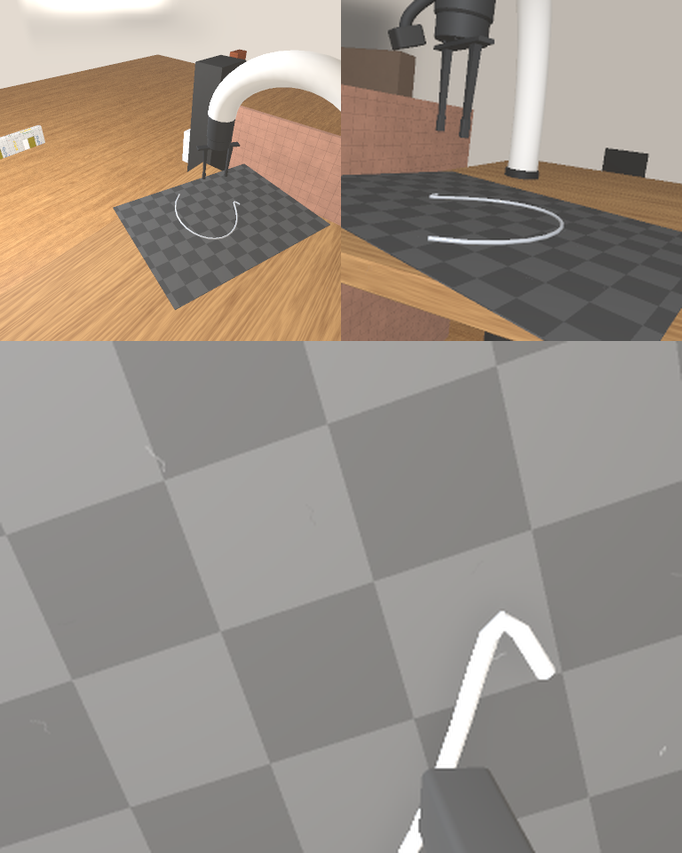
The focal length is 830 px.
### So how far away from us is the point at (x=330, y=511) in this picture? (in metres) Answer in JSON.
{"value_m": 0.208}

### camera to the point at (x=260, y=783) distance pls
(in metres) Answer in JSON.
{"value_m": 0.230}

### How much distance separates the camera from the point at (x=210, y=710)? (in metres) Answer in JSON.
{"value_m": 0.221}

### Find the distance between the point at (x=206, y=768) and the camera. (in metres) Answer in JSON.
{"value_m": 0.227}

### Estimate the camera's range to the point at (x=558, y=811). (in metres) Answer in JSON.
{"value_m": 0.246}

### Measure the straight-line distance from the point at (x=260, y=783) to the point at (x=206, y=768). (in metres) Answer in JSON.
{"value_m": 0.016}

